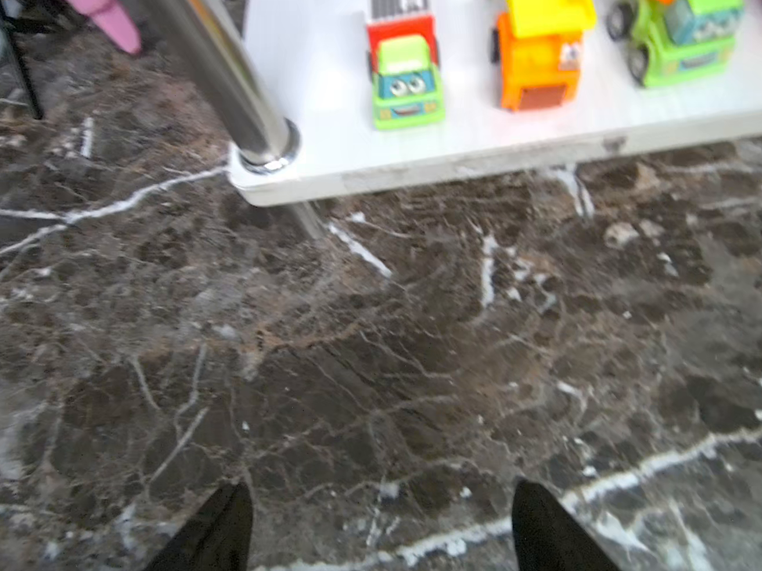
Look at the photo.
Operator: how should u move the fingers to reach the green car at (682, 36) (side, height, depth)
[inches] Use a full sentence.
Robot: Expressed in the hand's own frame, the displacement to the green car at (682, 36) is 4.3 in to the right, 3.8 in up and 3.9 in forward.
